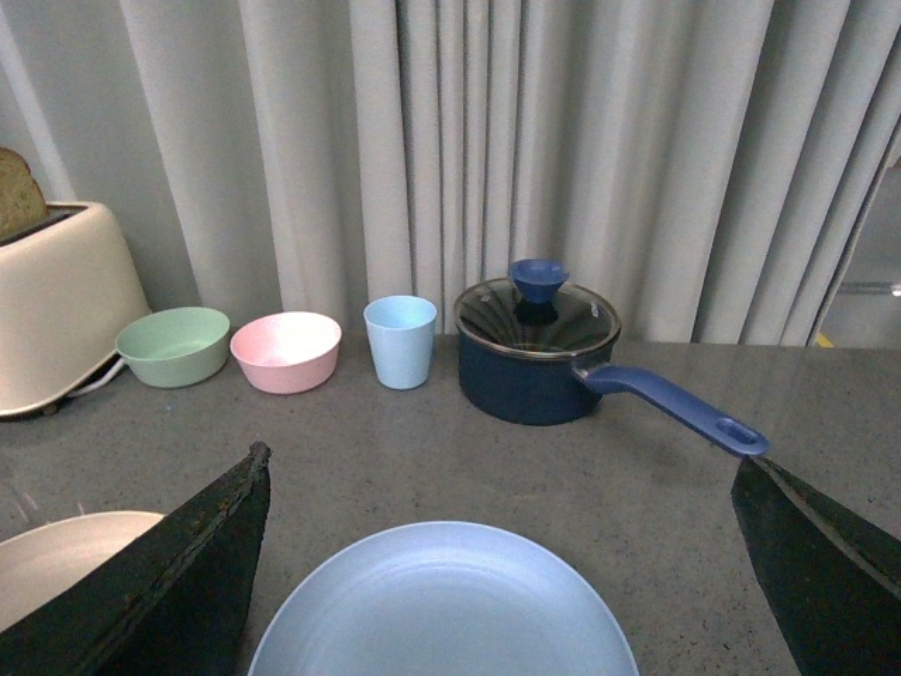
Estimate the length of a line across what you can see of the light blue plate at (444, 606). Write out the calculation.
True size ≈ 19.8 cm
Edges: (287, 598), (600, 598)
Size in the image = 600 - 287 = 313 px
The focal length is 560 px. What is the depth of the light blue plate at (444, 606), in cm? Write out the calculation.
Distance = focal length * true size / size in the image = 560 * 19.8 / 313 = 35.4 cm
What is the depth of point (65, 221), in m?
0.572
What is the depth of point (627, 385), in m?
0.468
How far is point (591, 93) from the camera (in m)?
0.575
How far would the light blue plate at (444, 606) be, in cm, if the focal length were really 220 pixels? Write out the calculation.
Distance = focal length * true size / size in the image = 220 * 19.8 / 313 = 13.9 cm
